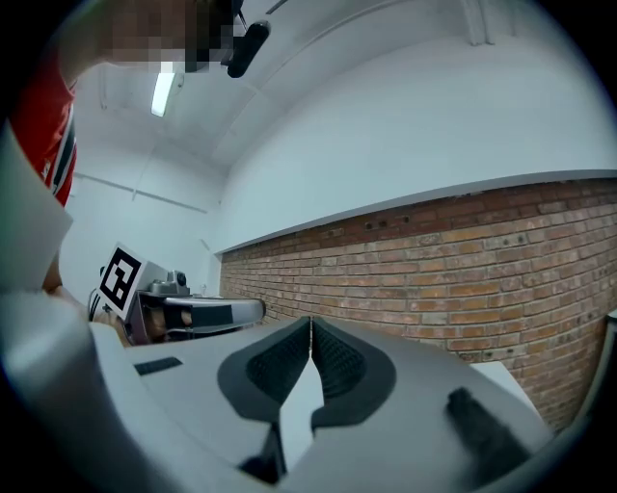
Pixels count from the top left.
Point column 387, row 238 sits 69 cm from the camera.
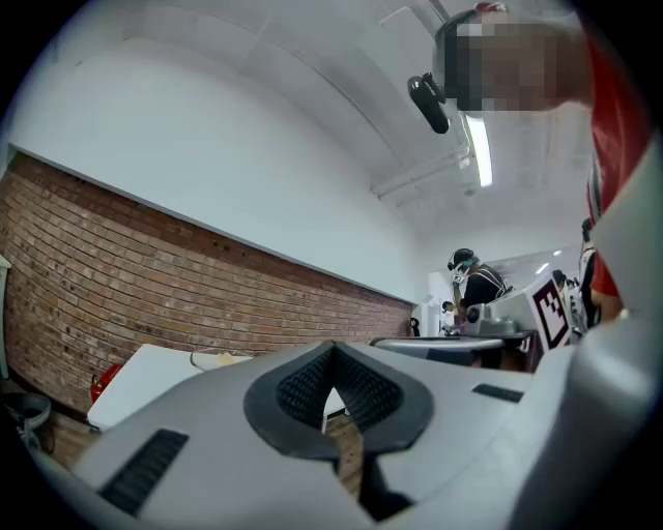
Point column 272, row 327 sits 105 cm from the camera.
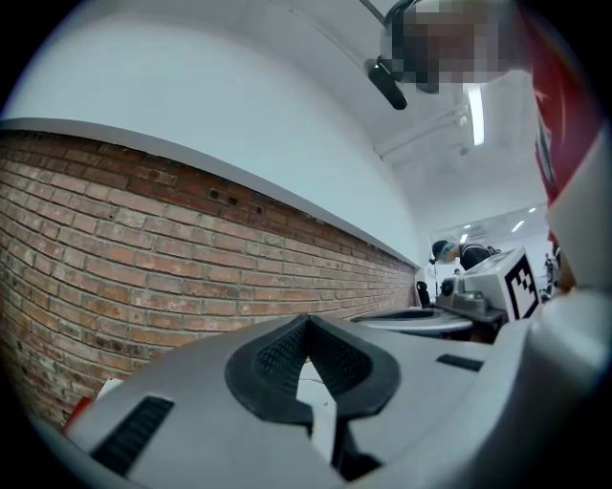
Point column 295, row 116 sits 70 cm from the camera.
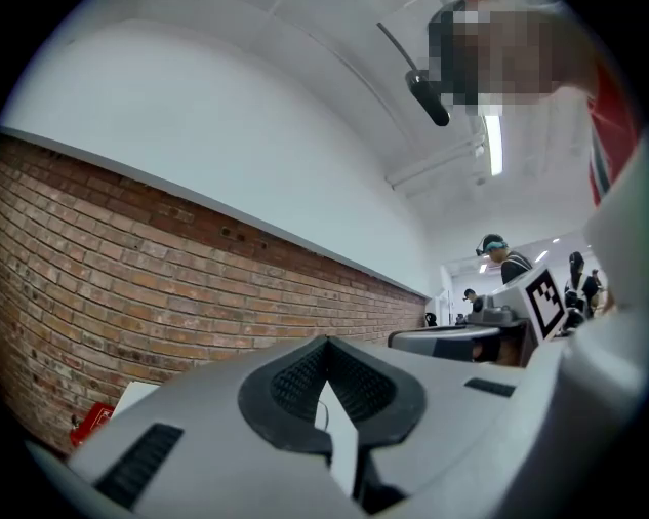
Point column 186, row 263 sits 51 cm from the camera.
